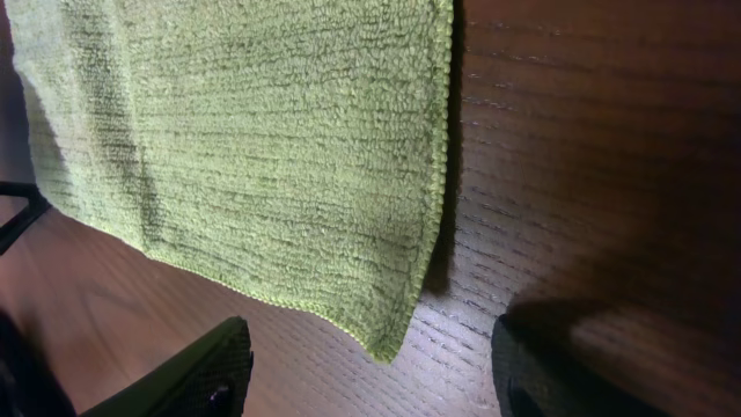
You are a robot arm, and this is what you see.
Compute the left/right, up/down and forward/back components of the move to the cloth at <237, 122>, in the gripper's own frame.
left by 4.5 centimeters, then up by 4.4 centimeters, then forward by 5.9 centimeters
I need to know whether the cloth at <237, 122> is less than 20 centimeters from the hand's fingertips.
yes
